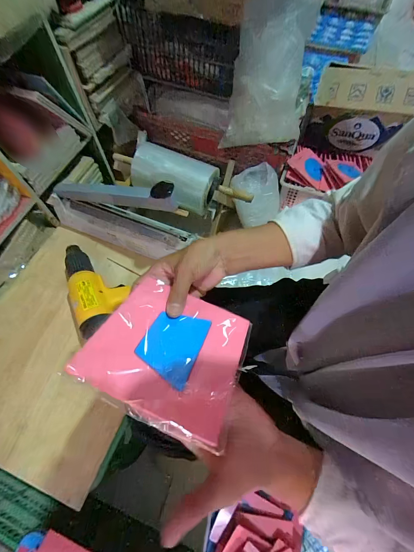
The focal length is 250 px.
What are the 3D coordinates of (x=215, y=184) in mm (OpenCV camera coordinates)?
(28, -317, 868)

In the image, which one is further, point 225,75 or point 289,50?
point 225,75

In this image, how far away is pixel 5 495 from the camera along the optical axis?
55.2 centimetres

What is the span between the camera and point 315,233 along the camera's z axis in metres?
0.355

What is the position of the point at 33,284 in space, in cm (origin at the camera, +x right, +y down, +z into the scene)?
(-40.5, 2.0, 58.6)

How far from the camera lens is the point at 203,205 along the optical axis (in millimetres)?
894

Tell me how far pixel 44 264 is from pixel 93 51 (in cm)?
59.3

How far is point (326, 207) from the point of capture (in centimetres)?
35.5

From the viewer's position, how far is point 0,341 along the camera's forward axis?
537mm

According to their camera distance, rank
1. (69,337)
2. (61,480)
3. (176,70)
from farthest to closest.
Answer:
(176,70) > (69,337) > (61,480)

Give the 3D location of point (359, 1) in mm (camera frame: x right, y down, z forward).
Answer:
(1049, -1888, 1732)

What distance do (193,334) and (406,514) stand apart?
0.225m

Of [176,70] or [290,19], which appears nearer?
[290,19]

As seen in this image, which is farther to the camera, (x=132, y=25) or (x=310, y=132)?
(x=310, y=132)

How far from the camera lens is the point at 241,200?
0.866 m

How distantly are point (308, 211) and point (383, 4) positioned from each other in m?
2.572

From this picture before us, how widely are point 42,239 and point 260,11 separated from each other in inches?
31.62

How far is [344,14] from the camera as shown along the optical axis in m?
1.670

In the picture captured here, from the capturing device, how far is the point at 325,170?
1.017 metres

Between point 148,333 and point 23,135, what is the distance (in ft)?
2.366

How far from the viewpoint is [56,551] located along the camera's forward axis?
0.395m

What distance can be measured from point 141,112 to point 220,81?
1.044 feet

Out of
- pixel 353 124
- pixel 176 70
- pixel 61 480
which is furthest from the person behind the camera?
pixel 353 124
